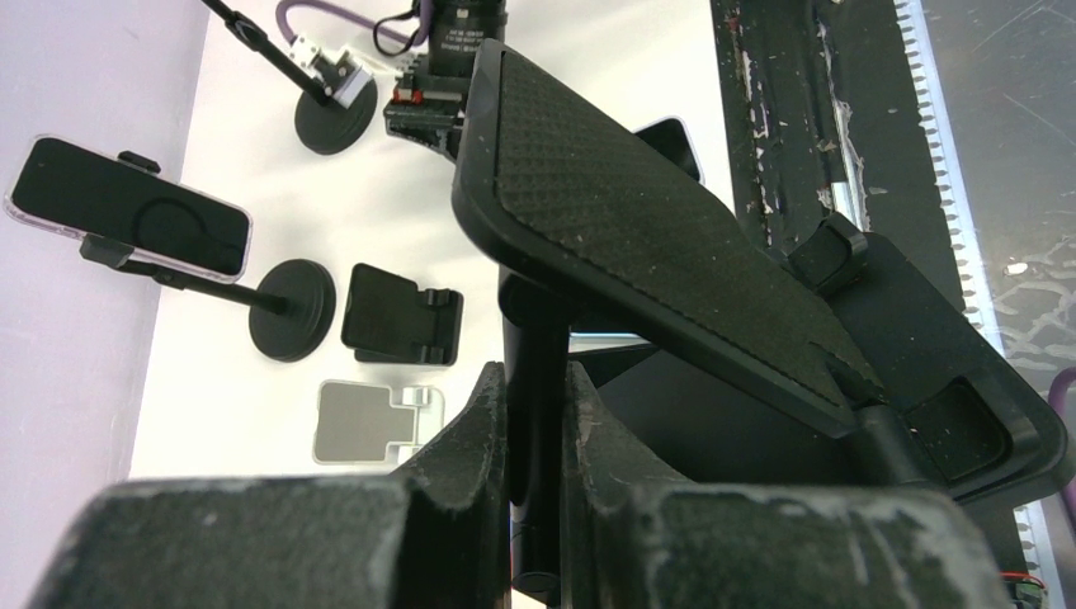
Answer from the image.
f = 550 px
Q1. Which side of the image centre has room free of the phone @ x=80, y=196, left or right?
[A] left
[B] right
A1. B

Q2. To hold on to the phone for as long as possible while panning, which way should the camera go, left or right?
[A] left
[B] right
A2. A

